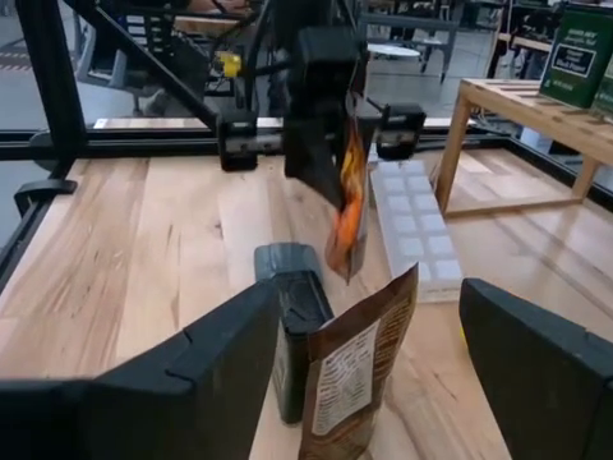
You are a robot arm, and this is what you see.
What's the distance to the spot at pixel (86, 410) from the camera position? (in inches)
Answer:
Looks like 1.4in.
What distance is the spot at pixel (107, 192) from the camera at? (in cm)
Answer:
Somewhere near 52.2cm.
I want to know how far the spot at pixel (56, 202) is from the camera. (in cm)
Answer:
Its depth is about 49.7cm.
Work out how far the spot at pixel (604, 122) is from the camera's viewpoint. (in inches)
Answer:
It's about 12.7in away.
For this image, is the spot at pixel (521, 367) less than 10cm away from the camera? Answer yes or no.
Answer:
yes
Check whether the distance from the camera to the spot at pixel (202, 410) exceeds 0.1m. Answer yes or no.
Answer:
no
